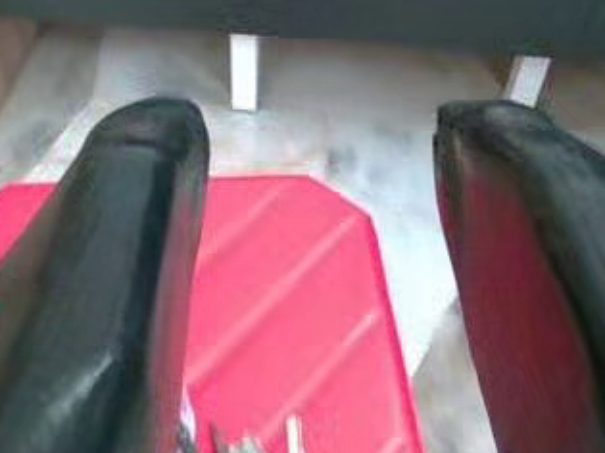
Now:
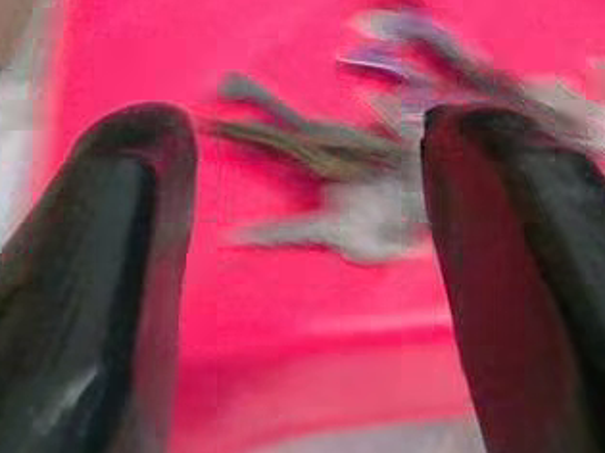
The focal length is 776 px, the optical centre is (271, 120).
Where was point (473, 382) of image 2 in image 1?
on the gripper
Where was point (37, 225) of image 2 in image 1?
on the gripper
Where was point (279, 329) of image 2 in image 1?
out of view
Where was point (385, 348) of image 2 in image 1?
out of view
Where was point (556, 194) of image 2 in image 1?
on the gripper
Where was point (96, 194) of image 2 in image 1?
on the gripper
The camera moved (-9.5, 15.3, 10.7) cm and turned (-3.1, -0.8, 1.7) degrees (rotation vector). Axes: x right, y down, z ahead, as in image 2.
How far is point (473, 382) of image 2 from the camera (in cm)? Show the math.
In image 1: it moves with the camera, so can't triangulate
Depth ≈ 8.3 cm
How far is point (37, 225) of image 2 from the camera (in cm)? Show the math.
In image 1: it moves with the camera, so can't triangulate
Depth ≈ 6.7 cm
